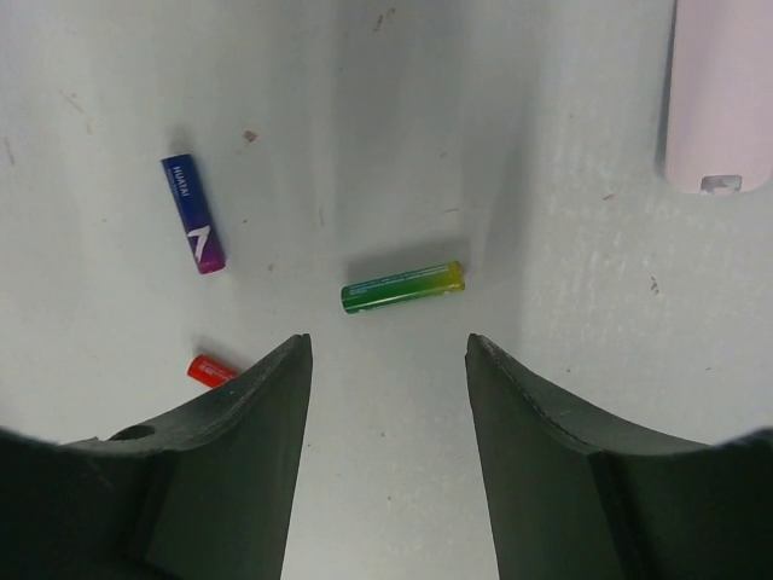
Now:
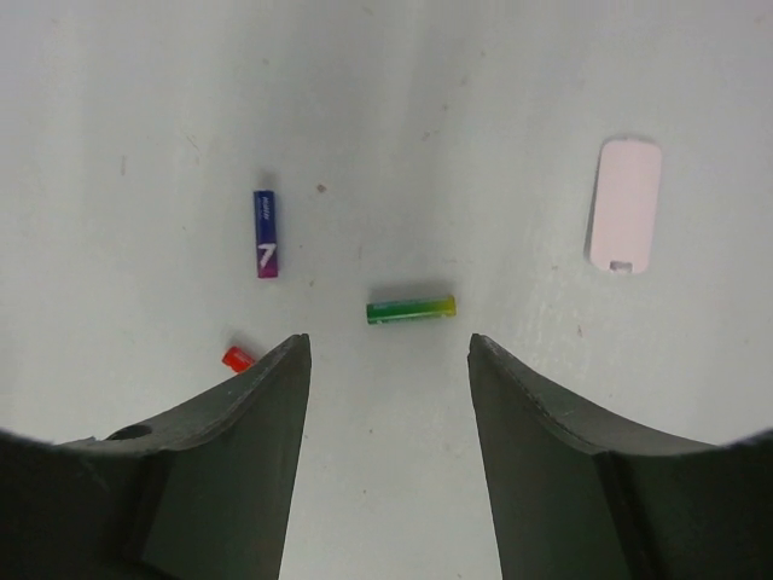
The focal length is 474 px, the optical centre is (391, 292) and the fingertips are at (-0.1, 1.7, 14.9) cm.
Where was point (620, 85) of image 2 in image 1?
out of view
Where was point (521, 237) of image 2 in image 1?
[550, 159]
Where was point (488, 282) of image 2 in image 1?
[506, 233]
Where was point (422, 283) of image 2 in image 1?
[414, 247]
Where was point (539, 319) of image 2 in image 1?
[590, 276]
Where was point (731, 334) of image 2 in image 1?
out of view
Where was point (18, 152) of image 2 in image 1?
out of view
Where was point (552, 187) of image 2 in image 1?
[594, 69]
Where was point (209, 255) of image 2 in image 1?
[142, 250]
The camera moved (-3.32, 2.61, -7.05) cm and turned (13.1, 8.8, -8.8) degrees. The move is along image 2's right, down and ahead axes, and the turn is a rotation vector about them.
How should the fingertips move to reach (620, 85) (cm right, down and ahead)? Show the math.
In image 1: out of view, so can't triangulate
Depth ~ 21.6 cm
Right of the camera ~ 10.6 cm
Down from the camera ~ -9.6 cm
From the fingertips = (right, down, depth) - fingertips = (10.6, -9.6, 21.6) - (-0.1, 1.7, 14.9) = (10.7, -11.3, 6.7) cm
Would the fingertips close on that exact spot? no
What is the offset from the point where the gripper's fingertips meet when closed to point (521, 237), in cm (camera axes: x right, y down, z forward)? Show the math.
In image 1: (550, 159)
Lens distortion: small
Corrected for the turn = (550, 159) rotated by (-13.1, -8.8, 8.8) degrees = (478, 292)
Disparity in y = 292 - 237 = 55 px
Pixels from centre = 292 - 292 = 0 px
Depth = (focal length * move down - pixels from centre * move ahead) / disparity = (474 * 2.61 - 0 * (-7.05)) / 55 = (1237.14 - 0) / 55 = 1237.14 / 55 = 22.5 cm
Right of the camera = (x - centre x) * depth / focal length = (521 - 391) * 22.5 / 474 = 6.2 cm
Down from the camera = (y - centre y) * depth / focal length = (237 - 292) * 22.5 / 474 = -2.6 cm
From the fingertips = (right, down, depth) - fingertips = (6.2, -2.6, 22.5) - (-0.1, 1.7, 14.9) = (6.3, -4.3, 7.6) cm
Would the fingertips close on that exact spot? no
